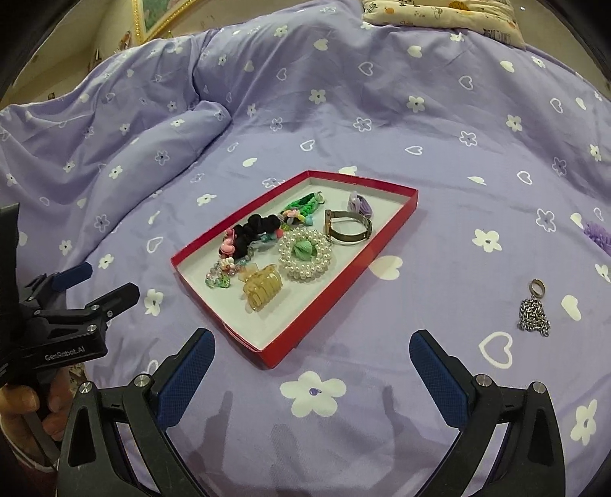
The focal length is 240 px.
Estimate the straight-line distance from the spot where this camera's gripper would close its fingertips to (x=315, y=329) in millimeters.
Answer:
68

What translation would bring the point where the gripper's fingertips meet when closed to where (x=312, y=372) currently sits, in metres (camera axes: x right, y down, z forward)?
(0.001, 0.045, 0.031)

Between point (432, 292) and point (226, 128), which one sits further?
point (226, 128)

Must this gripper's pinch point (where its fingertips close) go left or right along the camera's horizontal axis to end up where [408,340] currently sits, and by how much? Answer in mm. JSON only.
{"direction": "right", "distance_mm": 77}

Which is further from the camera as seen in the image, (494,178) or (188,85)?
(188,85)

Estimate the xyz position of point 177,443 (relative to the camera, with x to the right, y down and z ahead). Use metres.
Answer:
(-0.102, 0.139, 0.118)

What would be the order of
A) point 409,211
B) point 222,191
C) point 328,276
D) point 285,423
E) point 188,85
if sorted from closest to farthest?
point 285,423 → point 328,276 → point 409,211 → point 222,191 → point 188,85

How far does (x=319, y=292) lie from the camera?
226mm

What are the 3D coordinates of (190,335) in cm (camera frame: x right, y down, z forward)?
(-11.9, 7.2, 20.4)

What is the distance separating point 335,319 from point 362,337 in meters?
0.029

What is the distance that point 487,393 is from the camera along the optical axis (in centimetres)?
5.5

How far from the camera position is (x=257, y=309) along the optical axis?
224 millimetres

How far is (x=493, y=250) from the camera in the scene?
219 millimetres

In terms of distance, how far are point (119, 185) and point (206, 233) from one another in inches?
15.78

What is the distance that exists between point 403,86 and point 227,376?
61.1 centimetres

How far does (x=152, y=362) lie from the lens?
171mm

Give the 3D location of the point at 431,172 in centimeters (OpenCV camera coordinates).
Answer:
(21.0, -15.6, 34.7)

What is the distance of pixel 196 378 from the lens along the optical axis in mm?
85

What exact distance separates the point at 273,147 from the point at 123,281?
1.477 feet

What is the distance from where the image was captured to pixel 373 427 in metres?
0.115

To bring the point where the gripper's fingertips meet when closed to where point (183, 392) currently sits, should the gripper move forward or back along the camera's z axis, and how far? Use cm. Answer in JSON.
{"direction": "back", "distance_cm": 5.6}

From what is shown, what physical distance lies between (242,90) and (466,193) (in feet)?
2.258

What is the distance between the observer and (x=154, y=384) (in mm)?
62

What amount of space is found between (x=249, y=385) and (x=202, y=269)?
0.185 meters

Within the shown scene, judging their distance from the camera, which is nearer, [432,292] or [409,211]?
[432,292]

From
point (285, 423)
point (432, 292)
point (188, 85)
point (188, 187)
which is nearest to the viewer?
point (285, 423)

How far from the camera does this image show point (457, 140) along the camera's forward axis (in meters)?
0.380
